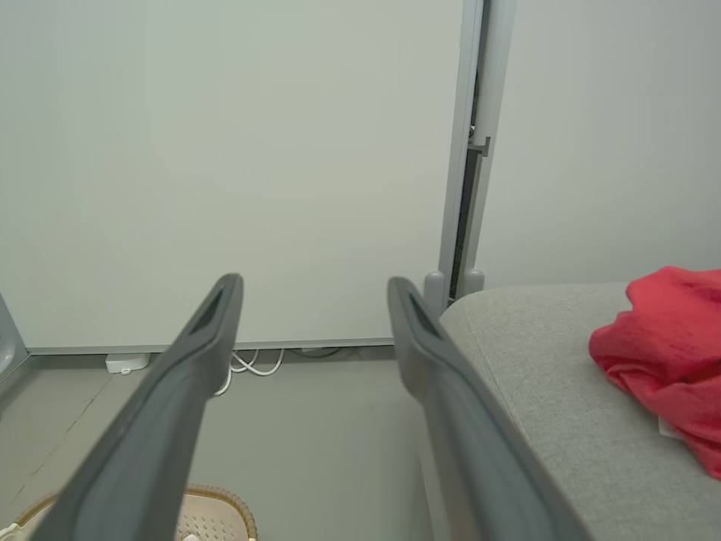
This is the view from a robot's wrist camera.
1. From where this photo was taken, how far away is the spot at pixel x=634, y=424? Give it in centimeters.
about 28.1 cm
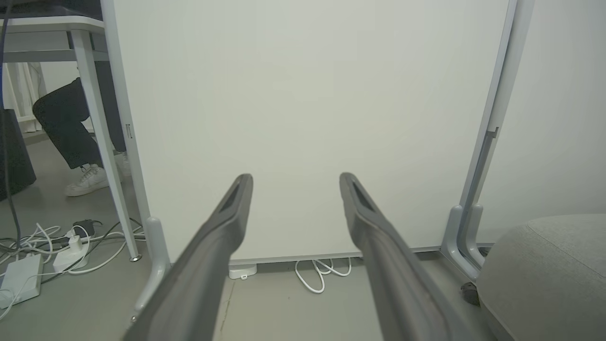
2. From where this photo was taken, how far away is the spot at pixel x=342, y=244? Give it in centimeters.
about 76.2 cm
